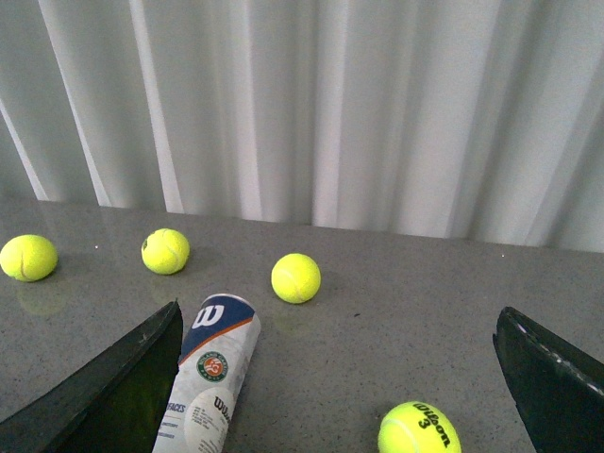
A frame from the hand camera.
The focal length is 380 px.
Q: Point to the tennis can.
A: (x=212, y=378)
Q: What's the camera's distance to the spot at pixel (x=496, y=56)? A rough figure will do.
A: about 0.54 m
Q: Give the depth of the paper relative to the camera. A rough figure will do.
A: I'd need a view that shows the paper, and this one doesn't.
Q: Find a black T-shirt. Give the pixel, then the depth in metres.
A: I can't answer that: there isn't a black T-shirt in the photo.
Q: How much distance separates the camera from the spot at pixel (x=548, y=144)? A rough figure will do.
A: about 0.58 m
